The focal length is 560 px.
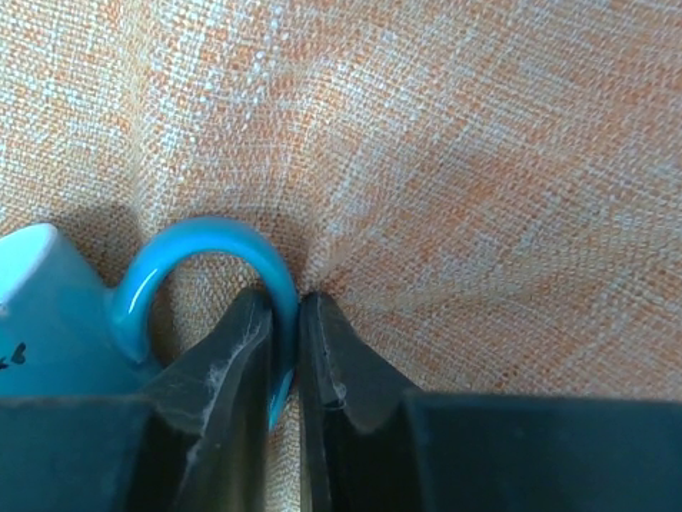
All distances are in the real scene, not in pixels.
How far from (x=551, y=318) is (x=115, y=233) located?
11.4 centimetres

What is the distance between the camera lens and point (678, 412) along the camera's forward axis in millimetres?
35

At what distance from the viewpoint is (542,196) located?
13.5 cm

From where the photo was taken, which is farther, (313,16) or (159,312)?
(159,312)

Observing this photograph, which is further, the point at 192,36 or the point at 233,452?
the point at 192,36

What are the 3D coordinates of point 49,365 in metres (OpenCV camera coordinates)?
(-0.061, 0.023, 0.114)

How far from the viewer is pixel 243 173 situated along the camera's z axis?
0.432 feet

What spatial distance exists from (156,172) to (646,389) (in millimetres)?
138

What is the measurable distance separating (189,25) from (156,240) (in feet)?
0.16

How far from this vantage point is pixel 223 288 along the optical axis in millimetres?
141

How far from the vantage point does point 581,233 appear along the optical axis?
5.47 inches

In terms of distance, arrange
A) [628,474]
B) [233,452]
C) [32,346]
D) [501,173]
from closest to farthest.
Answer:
1. [628,474]
2. [233,452]
3. [32,346]
4. [501,173]

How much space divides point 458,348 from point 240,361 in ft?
0.26

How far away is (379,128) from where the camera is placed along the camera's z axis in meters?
0.13

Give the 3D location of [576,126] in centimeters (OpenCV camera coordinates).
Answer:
(5.3, -2.9, 12.8)

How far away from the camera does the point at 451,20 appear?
120 millimetres

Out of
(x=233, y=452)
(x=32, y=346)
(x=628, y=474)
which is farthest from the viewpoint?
(x=32, y=346)

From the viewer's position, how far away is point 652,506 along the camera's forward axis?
1.24 inches

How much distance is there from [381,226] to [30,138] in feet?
0.29

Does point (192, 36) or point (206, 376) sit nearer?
point (206, 376)

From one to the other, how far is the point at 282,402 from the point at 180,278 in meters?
0.04

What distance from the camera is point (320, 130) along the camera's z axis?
0.13 m

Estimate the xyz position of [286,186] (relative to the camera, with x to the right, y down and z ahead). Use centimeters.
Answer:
(-1.3, -1.7, 13.4)
